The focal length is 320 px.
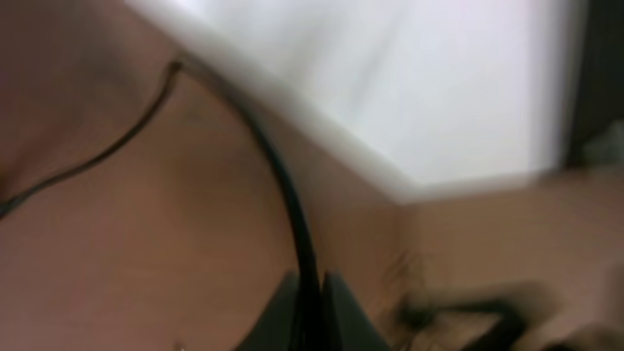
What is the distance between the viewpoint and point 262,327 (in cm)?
6.2

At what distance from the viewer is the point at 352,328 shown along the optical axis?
6.1 cm

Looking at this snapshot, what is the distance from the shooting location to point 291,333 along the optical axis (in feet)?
0.20

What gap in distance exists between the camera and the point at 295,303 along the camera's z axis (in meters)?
0.07

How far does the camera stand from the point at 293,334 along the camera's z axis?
6.4cm
